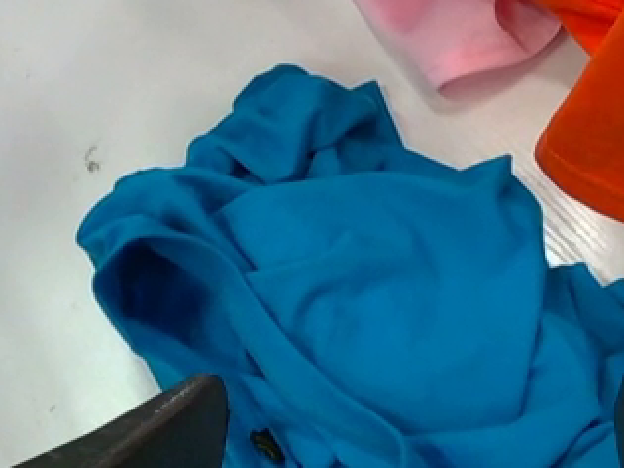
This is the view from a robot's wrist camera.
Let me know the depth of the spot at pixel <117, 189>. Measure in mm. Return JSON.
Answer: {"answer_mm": 393}
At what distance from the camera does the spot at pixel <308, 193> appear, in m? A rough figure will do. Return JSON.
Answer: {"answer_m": 0.37}
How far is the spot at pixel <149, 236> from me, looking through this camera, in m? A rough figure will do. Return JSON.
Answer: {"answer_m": 0.36}
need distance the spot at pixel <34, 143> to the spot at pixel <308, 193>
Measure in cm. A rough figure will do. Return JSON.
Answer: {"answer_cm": 21}
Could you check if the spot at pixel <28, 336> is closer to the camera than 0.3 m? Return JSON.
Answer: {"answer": false}
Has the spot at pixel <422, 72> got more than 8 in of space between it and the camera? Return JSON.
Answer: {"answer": true}
